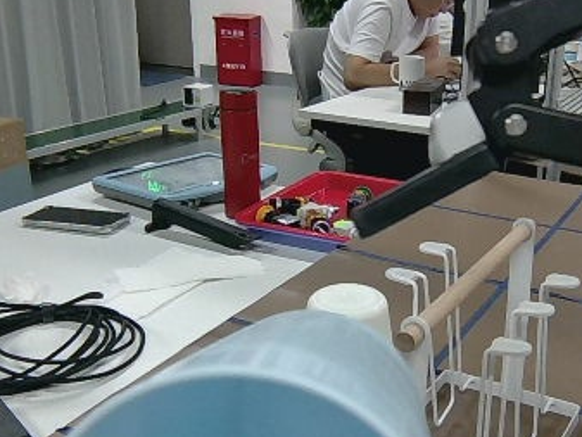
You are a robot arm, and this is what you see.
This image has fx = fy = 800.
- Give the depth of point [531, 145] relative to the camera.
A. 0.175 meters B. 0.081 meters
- A
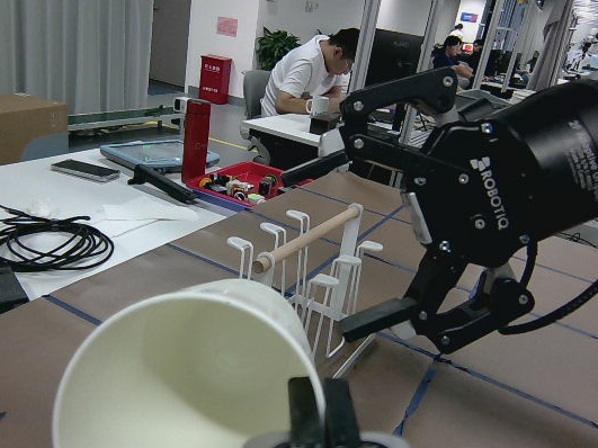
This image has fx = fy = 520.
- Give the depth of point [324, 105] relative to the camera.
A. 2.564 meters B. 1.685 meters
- A
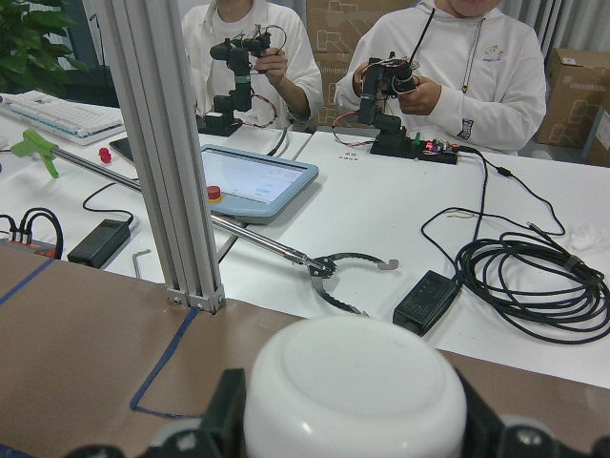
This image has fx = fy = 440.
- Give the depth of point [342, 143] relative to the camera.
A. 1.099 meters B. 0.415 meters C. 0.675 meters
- A
